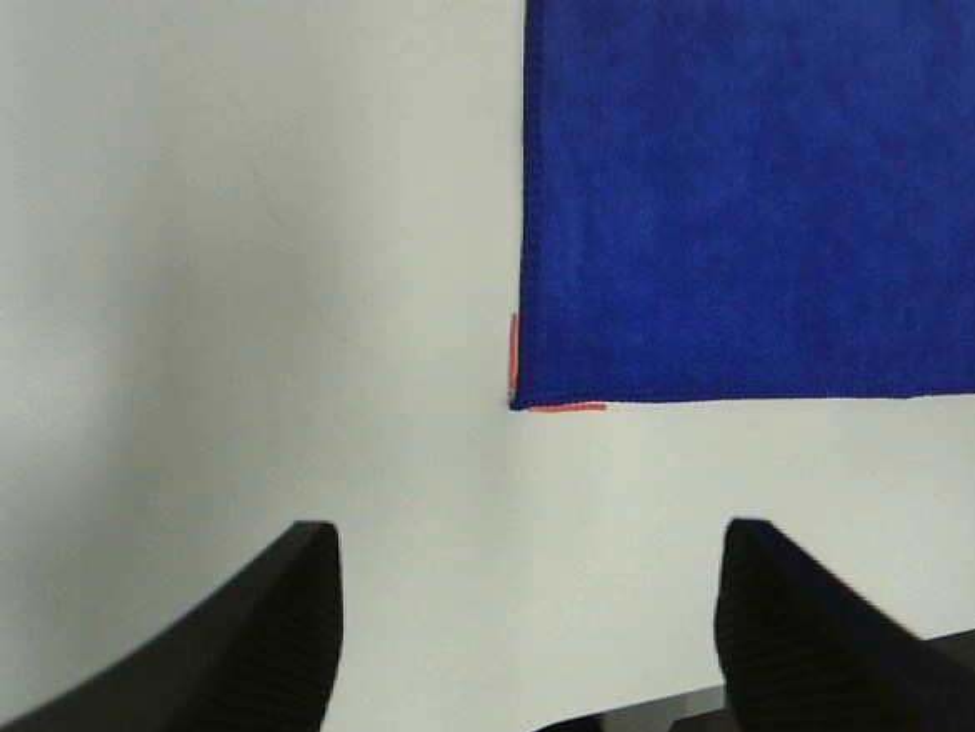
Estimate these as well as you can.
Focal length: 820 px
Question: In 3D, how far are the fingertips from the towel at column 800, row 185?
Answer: 232 mm.

